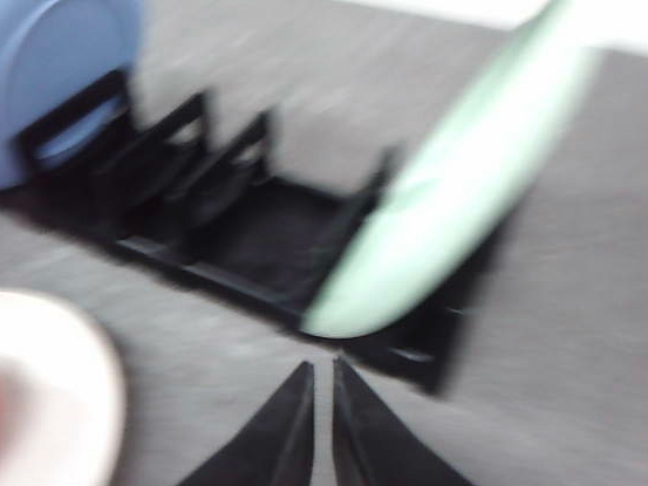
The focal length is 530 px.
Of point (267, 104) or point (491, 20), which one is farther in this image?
point (491, 20)

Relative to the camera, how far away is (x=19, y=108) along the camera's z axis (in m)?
0.332

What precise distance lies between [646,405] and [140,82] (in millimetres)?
499

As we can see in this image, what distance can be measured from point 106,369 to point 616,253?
337 mm

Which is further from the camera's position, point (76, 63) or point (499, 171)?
point (76, 63)

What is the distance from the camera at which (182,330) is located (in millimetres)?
325

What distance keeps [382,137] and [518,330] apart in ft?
0.707

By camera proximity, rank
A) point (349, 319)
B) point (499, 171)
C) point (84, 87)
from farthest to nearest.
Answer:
point (84, 87) > point (349, 319) > point (499, 171)

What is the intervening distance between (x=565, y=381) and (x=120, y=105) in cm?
37.1

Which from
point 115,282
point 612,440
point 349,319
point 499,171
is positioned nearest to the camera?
point 499,171

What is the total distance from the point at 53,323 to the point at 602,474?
31.2 cm

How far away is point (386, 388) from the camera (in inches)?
11.69

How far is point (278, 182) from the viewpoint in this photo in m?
0.392

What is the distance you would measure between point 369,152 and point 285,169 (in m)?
0.074

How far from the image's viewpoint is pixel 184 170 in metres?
0.403

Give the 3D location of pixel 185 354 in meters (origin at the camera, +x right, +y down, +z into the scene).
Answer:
(-0.082, 0.066, 0.313)

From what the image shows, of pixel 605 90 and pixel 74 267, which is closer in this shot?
pixel 74 267

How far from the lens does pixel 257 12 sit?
643mm

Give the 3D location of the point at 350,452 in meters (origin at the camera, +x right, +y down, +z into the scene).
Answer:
(0.005, 0.035, 0.089)

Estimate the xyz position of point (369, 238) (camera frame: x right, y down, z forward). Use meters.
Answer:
(0.018, -0.002, 0.212)

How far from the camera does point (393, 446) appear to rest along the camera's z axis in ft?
0.277

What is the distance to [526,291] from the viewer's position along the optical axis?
34.4cm

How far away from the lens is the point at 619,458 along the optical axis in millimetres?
269
